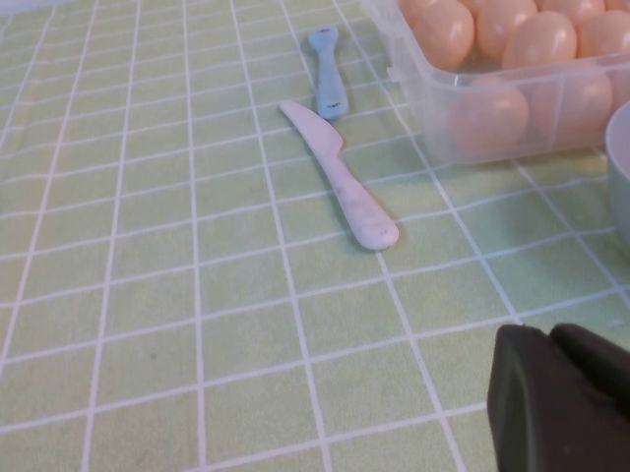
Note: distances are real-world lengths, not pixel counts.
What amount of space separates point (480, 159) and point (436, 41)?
106 millimetres

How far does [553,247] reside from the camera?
306mm

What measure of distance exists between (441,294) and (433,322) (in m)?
0.018

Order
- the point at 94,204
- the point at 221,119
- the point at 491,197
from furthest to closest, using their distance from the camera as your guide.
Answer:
the point at 221,119 → the point at 94,204 → the point at 491,197

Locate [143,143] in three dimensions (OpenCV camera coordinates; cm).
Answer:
(-12.9, -7.4, 44.7)

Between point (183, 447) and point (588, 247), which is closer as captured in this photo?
point (183, 447)

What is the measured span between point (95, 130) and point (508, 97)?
313mm

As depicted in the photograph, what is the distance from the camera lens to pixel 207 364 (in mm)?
283

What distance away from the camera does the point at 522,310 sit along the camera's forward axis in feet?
0.914

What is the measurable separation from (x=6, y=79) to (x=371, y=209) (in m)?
0.426

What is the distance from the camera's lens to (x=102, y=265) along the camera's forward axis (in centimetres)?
35.0

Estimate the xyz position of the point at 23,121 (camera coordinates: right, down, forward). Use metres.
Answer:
(-0.244, -0.100, 0.502)

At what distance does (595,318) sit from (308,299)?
0.133m

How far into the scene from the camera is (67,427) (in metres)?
0.269

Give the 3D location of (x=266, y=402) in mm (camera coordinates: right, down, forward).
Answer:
(-22, 70, 262)

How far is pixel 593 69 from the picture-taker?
0.323m

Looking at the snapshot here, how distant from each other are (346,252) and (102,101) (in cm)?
29.6

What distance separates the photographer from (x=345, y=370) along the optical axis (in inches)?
10.57

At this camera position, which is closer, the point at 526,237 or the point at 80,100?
the point at 526,237

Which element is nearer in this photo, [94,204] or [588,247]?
[588,247]

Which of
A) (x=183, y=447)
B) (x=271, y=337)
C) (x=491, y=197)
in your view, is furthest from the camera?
(x=491, y=197)

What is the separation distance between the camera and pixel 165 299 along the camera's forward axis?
0.321 meters

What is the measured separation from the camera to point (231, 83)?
1.646 feet
